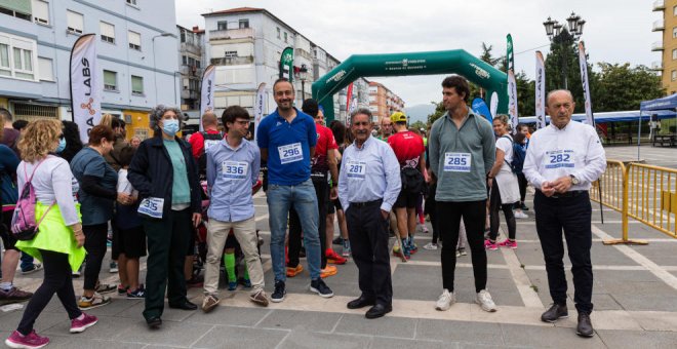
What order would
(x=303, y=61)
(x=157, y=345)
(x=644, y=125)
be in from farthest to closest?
1. (x=303, y=61)
2. (x=644, y=125)
3. (x=157, y=345)

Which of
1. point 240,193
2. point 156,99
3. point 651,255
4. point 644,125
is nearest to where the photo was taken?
point 240,193

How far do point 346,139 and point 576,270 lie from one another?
4.02 metres

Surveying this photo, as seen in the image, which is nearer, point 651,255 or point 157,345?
point 157,345

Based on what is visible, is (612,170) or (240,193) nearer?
(240,193)

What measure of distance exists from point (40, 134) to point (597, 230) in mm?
7713

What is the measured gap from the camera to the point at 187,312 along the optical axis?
421 cm

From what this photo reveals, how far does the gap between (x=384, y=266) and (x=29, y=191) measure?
3.00 meters

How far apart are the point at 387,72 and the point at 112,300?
395 inches

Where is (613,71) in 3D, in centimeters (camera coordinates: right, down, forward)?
(2905, -1087, 4794)

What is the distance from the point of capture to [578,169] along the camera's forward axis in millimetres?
3570

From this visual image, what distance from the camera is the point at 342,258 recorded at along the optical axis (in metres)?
5.96

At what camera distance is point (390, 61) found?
42.0 ft

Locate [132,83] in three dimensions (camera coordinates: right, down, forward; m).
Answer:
(-13.26, -5.85, 29.30)

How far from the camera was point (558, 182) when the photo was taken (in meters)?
3.53

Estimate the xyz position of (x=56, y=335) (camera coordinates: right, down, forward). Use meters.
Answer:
(-2.33, 1.33, 3.76)

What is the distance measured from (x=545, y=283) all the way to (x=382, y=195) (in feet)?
7.02

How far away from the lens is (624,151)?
29.5m

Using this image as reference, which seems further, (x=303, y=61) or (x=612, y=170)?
(x=303, y=61)

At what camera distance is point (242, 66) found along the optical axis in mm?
46250

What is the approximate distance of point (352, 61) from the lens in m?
12.9

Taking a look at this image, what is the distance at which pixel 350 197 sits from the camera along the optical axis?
4.17 meters

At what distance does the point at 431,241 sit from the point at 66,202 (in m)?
5.13
